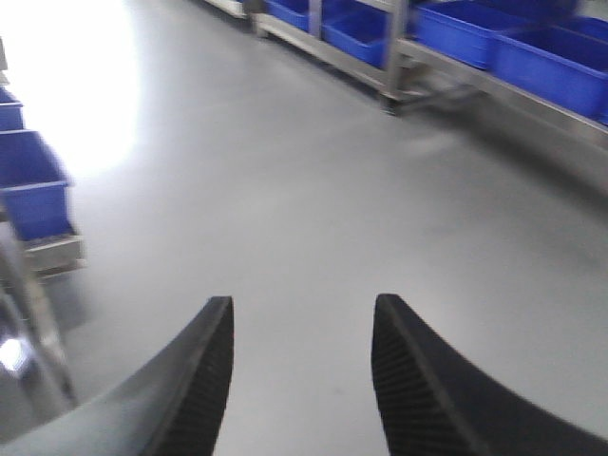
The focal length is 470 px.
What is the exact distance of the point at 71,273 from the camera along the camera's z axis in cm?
152.9

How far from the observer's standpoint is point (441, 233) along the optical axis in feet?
5.762

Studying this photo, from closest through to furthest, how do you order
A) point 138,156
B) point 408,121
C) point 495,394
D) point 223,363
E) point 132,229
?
point 495,394
point 223,363
point 132,229
point 138,156
point 408,121

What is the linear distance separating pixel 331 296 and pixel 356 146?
0.962m

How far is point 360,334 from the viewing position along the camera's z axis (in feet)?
4.506

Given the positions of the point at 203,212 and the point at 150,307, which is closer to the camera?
the point at 150,307

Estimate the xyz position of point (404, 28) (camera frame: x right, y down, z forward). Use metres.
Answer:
(0.485, -0.888, 2.271)

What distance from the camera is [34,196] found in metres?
1.269

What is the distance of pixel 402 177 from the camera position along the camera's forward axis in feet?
6.709

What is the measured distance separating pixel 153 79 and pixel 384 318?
9.590 ft

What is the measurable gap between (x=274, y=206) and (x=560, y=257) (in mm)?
1055

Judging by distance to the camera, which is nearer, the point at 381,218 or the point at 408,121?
the point at 381,218

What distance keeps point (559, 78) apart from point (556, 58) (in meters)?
0.072

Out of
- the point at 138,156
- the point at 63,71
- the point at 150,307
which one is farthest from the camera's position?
the point at 63,71

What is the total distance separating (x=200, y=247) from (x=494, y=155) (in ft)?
4.715

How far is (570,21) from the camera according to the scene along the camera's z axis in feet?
6.967

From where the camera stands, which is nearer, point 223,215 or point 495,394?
point 495,394

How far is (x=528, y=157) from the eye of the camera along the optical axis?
7.264 feet

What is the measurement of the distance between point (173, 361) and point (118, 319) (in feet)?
4.693

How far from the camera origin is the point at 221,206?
72.36 inches

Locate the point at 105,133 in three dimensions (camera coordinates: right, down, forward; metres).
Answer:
(-0.939, -0.380, 2.247)

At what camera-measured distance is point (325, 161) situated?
212.6 cm

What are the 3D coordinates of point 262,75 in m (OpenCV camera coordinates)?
(-0.248, -0.839, 2.864)
